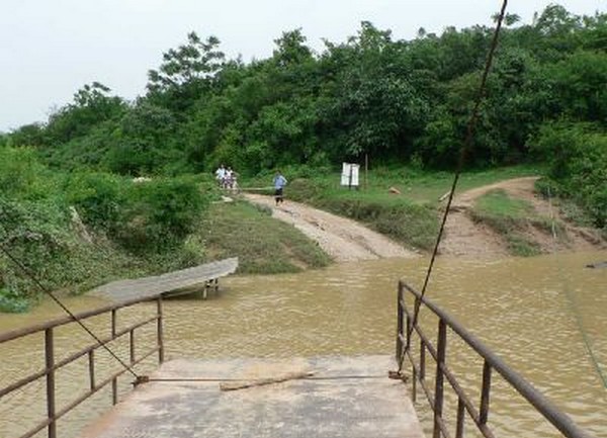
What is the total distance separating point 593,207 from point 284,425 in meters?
23.1

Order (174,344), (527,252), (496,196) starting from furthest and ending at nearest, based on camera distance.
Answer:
1. (496,196)
2. (527,252)
3. (174,344)

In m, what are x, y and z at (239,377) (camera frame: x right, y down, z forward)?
(-0.62, 1.53, 6.82)

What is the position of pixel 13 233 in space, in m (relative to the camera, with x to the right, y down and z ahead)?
(-6.48, 0.32, 15.89)

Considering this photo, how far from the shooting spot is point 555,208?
26.7m

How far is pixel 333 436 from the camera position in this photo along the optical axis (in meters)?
4.96

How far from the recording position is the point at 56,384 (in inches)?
356

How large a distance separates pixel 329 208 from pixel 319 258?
8684 millimetres

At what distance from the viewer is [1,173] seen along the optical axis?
1844cm

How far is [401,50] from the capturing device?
132ft

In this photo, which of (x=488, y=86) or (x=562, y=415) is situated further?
(x=488, y=86)

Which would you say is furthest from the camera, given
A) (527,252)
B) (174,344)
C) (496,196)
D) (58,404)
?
(496,196)

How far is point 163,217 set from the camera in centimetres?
1966

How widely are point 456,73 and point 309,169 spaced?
987cm

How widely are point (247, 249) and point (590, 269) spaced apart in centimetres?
957

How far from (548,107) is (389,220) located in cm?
1253

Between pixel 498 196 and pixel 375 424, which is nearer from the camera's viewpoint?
pixel 375 424

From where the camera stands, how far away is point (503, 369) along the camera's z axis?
317cm

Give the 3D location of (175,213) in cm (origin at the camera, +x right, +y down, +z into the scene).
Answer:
(-352, -14, 1953)

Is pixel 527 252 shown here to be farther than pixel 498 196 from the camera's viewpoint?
No

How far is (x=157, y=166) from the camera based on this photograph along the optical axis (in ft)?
146

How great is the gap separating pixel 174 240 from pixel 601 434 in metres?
14.5

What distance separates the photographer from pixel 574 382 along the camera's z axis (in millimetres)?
8875
